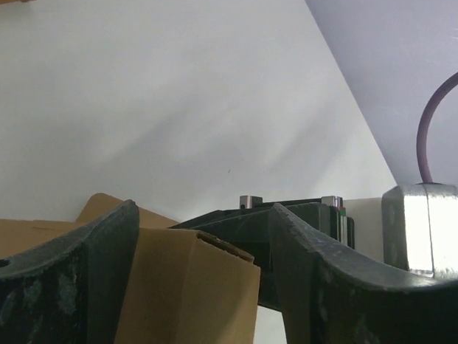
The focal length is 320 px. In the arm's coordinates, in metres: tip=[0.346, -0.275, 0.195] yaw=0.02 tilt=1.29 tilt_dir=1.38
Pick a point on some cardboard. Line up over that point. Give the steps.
Cardboard: at (193, 286)
Where the gripper would land: (92, 240)
Error right in the picture ≈ -0.008 m (measured parallel to the ground, though from here the point appears right of the landing spot)
Error up in the picture ≈ -0.035 m
Picture right, in the arm's axes = (cos(yaw), sin(yaw)) = (cos(0.02), sin(0.02)) = (1.000, 0.020)
Picture up, in the arm's axes = (-sin(yaw), cos(yaw)) = (-0.020, 1.000)
Move = error right * picture right + error up * picture up = -0.008 * (1.000, 0.020) + (-0.035) * (-0.020, 1.000) = (-0.007, -0.035) m
Goal = tip + move = (0.346, -0.275) + (-0.007, -0.035) = (0.339, -0.310) m
Length of the move = sqrt((-0.007)^2 + (-0.035)^2) = 0.036 m
Lined up before the move (within 0.02 m)? 0.036 >= 0.02, so no
